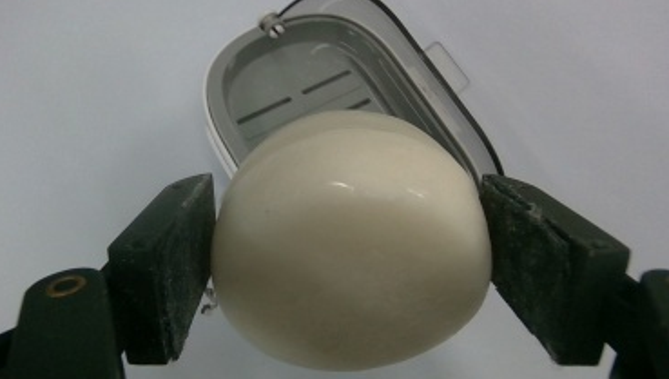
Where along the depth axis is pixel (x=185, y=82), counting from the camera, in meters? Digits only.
0.210
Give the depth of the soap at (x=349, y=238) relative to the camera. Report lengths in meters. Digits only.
0.077
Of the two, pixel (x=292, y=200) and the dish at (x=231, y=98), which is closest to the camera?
pixel (x=292, y=200)
